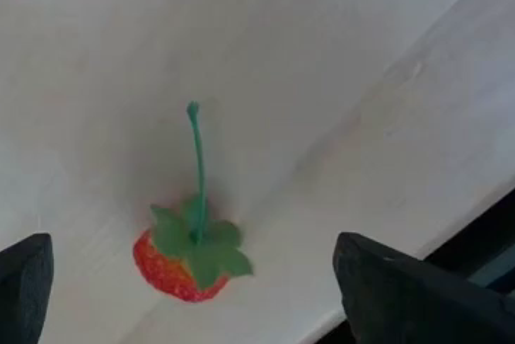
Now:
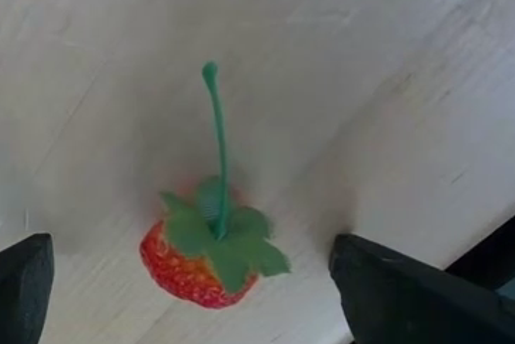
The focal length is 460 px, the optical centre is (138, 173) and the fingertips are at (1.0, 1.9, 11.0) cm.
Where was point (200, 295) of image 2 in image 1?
[180, 291]
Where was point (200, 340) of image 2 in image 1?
[183, 329]
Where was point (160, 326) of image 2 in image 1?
[149, 318]
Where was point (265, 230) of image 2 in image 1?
[236, 239]
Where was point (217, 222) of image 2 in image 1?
[196, 232]
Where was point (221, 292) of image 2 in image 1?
[197, 289]
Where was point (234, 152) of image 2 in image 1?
[213, 172]
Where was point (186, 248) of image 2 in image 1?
[169, 251]
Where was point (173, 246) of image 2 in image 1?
[159, 250]
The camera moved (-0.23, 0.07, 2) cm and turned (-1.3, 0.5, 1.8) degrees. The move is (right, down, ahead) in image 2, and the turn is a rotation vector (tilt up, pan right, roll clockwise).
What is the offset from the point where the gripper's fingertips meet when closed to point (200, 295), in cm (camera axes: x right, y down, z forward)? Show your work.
Match in image 1: (180, 291)
Lens distortion: small
With the camera's turn undone = (180, 291) rotated by (1.3, -0.5, -1.8) degrees = (179, 279)
Shift in x = 179 - 200 = -21 px
Pixels from centre = 179 - 138 = 41 px
Depth = (focal length * move right - pixels from centre * move ahead) / shift = (460 * (-0.23) - 41 * 2) / (-21) = (-105.8 - 82) / (-21) = -187.8 / (-21) = 8.9 cm
Right of the camera = (x - centre x) * depth / focal length = (200 - 138) * 8.9 / 460 = 1.2 cm
Down from the camera = (y - centre y) * depth / focal length = (295 - 173) * 8.9 / 460 = 2.4 cm
Offset = (right, down, depth) - fingertips = (1.2, 2.4, 8.9) - (1.0, 1.9, 11.0) = (0.2, 0.5, -2.1) cm
Would the fingertips close on that exact spot? yes
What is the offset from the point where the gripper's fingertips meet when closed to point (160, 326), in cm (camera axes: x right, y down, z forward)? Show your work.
Match in image 1: (149, 318)
Lens distortion: small
With the camera's turn undone = (149, 318) rotated by (1.3, -0.5, -1.8) degrees = (149, 306)
Shift in y = 306 - 326 = -20 px
Pixels from centre = 306 - 173 = 133 px
Depth = (focal length * move down - pixels from centre * move ahead) / shift = (460 * 0.07 - 133 * 2) / (-20) = (32.2 - 266) / (-20) = -233.8 / (-20) = 11.7 cm
Right of the camera = (x - centre x) * depth / focal length = (160 - 138) * 11.7 / 460 = 0.6 cm
Down from the camera = (y - centre y) * depth / focal length = (326 - 173) * 11.7 / 460 = 3.9 cm
Offset = (right, down, depth) - fingertips = (0.6, 3.9, 11.7) - (1.0, 1.9, 11.0) = (-0.4, 2.0, 0.7) cm
Would the fingertips close on that exact spot? no
